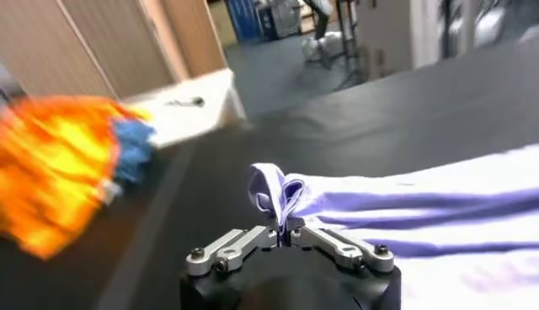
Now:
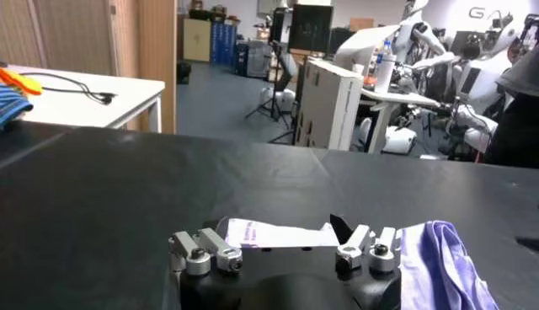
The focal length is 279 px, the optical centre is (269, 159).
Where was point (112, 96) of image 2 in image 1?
[201, 97]
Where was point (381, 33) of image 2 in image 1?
out of view
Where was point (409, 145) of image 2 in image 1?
[498, 28]
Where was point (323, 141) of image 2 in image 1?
[404, 63]
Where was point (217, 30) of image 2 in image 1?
[234, 6]
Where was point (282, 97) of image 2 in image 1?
[327, 42]
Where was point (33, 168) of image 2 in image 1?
[196, 179]
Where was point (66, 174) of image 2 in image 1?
[227, 174]
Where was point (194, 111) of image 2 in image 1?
[248, 91]
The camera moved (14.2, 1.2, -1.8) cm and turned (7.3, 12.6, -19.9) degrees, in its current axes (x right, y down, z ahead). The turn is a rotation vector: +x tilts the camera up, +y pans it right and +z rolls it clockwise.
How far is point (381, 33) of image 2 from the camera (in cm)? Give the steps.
Match in image 1: out of view, so can't triangulate
Depth ≈ 231.3 cm
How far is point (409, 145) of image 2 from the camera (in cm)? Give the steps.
Match in image 1: (498, 28)
Lens distortion: small
Without the rotation = (498, 28) rotated by (-7.3, -12.6, 19.9) degrees = (424, 144)
Disparity in x = 424 − 409 = 15 px
Pixels from centre = 424 − 269 = 155 px
Depth = (focal length × move right − pixels from centre × move ahead) ÷ disparity = (279 × 14.2 − 155 × (-1.8)) ÷ 15 = (3961.8 − (-279)) ÷ 15 = 4240.8 ÷ 15 = 282.7 cm
